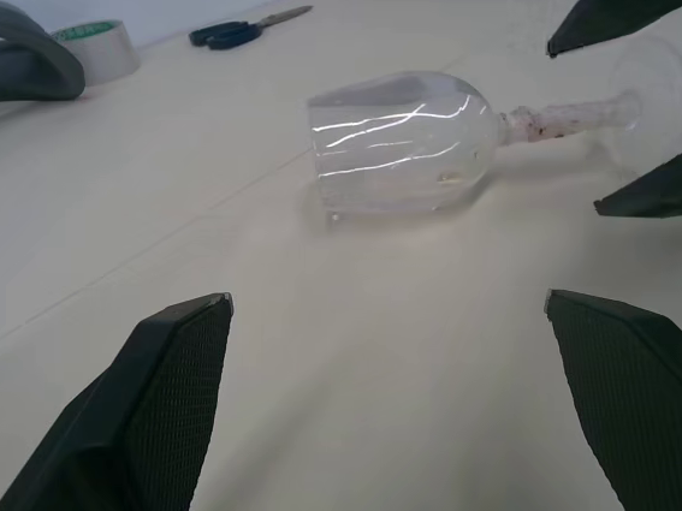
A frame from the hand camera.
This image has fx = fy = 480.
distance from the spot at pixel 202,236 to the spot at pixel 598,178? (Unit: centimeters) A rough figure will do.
22
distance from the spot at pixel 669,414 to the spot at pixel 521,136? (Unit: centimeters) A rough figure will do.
19
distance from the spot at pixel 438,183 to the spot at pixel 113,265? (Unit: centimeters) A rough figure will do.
17
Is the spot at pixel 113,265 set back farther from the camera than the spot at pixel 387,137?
yes
